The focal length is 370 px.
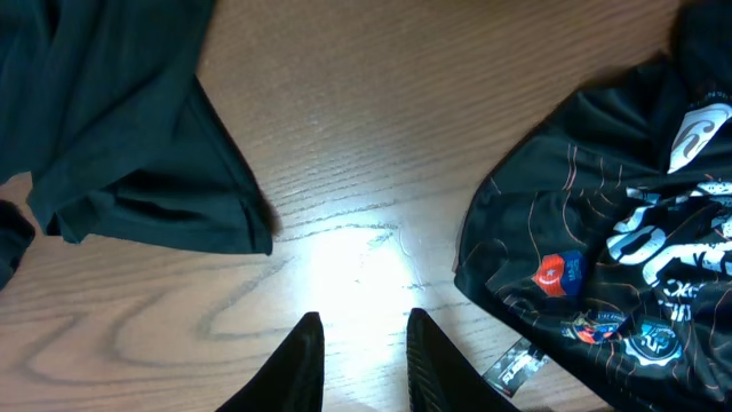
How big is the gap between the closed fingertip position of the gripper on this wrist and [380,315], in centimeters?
20.4

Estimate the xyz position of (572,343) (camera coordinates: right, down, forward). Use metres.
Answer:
(0.157, 0.105, 0.276)

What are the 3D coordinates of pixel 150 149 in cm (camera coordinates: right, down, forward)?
(-15.2, -3.9, 26.4)

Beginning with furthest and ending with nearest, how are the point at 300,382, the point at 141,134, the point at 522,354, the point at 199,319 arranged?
the point at 199,319 → the point at 522,354 → the point at 141,134 → the point at 300,382

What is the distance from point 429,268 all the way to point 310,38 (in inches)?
7.00

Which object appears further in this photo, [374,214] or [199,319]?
[199,319]

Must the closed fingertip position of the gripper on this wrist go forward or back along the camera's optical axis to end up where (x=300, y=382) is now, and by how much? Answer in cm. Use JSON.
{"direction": "back", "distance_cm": 3.1}

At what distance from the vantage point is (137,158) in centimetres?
26.6

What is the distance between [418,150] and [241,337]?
0.694 ft

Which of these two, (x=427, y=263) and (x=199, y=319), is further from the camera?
(x=199, y=319)

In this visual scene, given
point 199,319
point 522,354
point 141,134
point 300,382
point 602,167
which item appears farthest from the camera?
point 199,319

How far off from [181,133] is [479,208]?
0.703ft

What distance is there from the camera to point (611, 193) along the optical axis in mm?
240

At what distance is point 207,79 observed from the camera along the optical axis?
24.8cm

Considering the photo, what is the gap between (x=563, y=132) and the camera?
0.229 m

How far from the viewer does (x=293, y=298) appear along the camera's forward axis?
0.964 feet

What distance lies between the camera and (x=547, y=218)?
0.249m

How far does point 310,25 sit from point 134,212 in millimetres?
183

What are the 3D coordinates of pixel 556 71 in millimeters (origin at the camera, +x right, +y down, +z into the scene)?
(119, -81, 226)

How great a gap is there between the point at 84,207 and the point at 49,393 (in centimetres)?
21.7

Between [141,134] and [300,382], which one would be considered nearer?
[300,382]

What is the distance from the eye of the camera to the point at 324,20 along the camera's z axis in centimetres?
22.9

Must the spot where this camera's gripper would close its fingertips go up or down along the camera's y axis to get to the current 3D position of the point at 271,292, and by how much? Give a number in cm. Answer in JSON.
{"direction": "down", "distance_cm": 3.5}

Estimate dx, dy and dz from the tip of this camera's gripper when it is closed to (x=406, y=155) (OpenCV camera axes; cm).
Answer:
(3.0, -6.8, 15.6)

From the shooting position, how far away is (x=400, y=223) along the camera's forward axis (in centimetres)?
26.6

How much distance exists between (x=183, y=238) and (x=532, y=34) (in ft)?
0.908

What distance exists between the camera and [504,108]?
0.235 metres
